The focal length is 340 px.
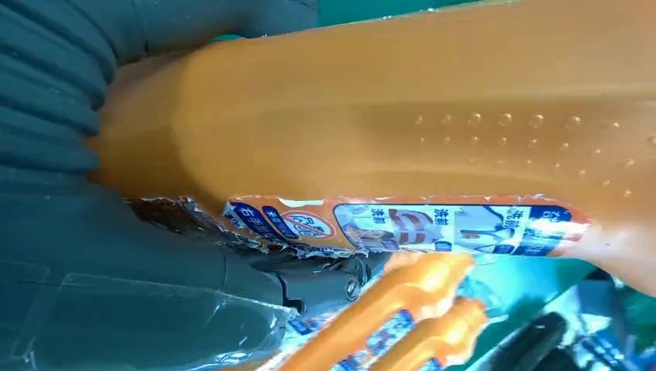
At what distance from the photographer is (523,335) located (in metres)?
0.669

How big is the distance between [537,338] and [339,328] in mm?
559

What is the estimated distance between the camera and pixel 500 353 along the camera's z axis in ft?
2.198

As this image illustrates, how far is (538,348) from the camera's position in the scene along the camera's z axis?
2.117ft

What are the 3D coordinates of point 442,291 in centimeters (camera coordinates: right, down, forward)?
(10.9, 10.0, 32.1)

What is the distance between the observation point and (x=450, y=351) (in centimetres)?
40.8

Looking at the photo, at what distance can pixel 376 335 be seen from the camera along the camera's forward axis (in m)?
0.309

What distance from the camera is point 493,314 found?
0.438 meters

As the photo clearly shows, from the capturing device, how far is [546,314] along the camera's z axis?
67.8cm

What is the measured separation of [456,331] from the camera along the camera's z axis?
1.345 ft

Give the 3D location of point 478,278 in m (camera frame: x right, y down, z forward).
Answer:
(0.218, 0.132, 0.485)

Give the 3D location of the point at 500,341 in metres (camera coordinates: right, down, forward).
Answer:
(0.343, 0.306, 0.660)

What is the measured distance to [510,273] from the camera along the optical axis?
53.2cm
